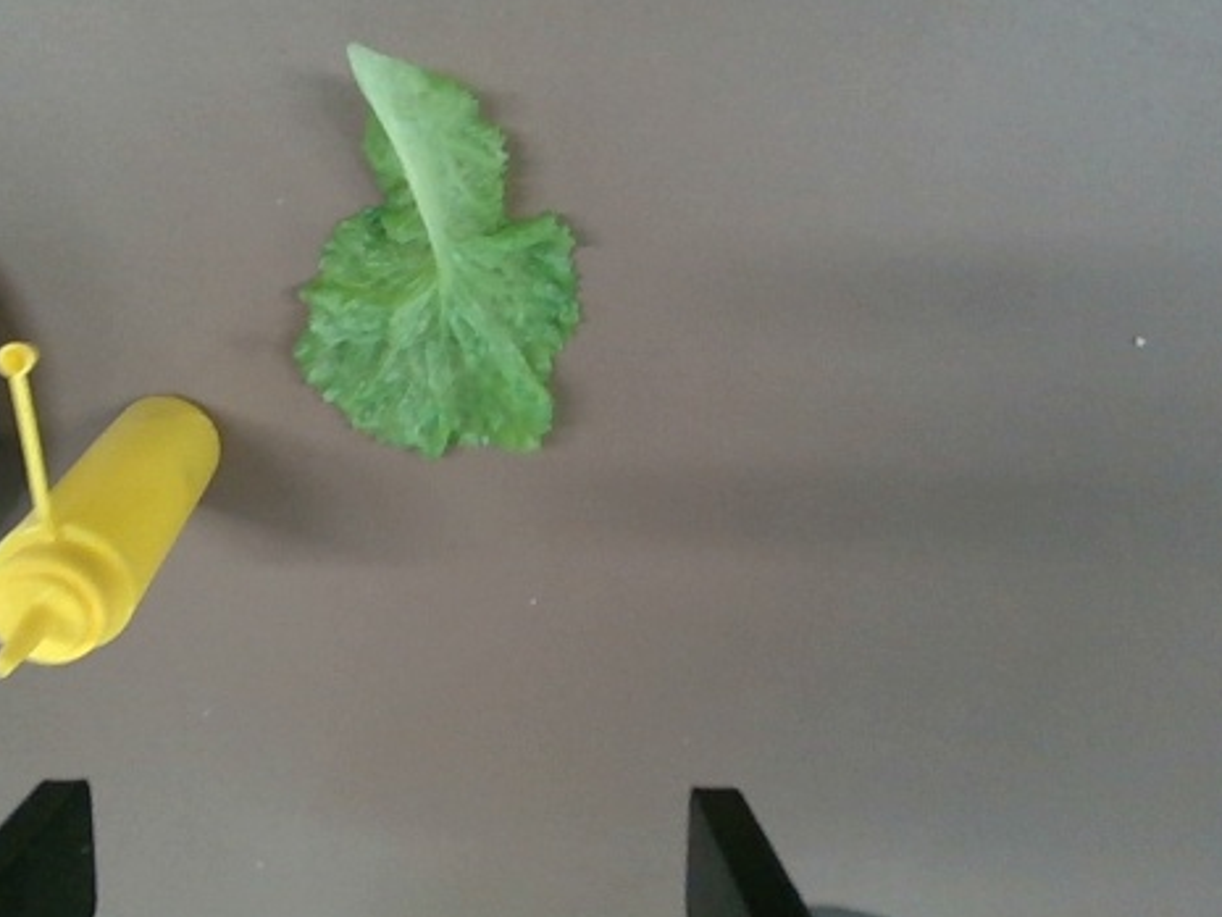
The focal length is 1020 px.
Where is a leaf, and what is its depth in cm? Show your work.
Position in the image: (440, 298)
Edge pixels: (411, 447), (479, 112)
Apparent size = √((479 − 411)² + (447 − 112)²) = 342 px
True size ≈ 14.0 cm
Distance = focal length × true size / apparent size = 1020 × 14.0 / 342 = 41.8 cm
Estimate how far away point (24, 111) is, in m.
0.408
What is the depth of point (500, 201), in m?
0.396
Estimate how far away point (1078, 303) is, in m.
0.421
